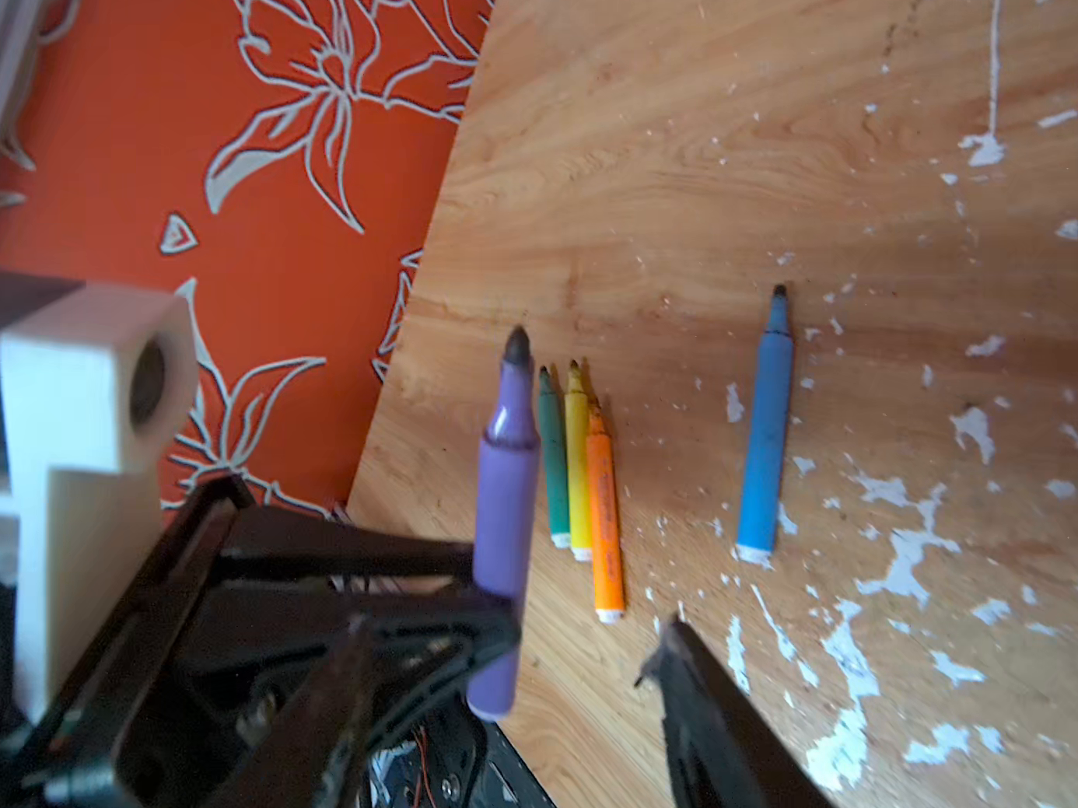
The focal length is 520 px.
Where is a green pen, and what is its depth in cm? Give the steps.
Location: (558, 533)
Edge pixels: (545, 367), (564, 548)
Size in pixels = √((564 − 545)² + (548 − 367)²) = 182 px
Real size ≈ 12.3 cm
Distance from the camera = focal length × real size ÷ size in pixels = 520 × 12.3 ÷ 182 = 35.1 cm
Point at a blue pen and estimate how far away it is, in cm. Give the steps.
Location: (775, 351)
Edge pixels: (753, 562), (784, 287)
Size in pixels = √((784 − 753)² + (562 − 287)²) = 277 px
Real size ≈ 12.2 cm
Distance from the camera = focal length × real size ÷ size in pixels = 520 × 12.2 ÷ 277 = 22.9 cm
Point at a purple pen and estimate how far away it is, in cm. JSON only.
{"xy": [511, 438], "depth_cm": 12.0}
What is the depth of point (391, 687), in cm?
13.5
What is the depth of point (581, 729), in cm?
29.3
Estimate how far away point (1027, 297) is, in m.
0.188
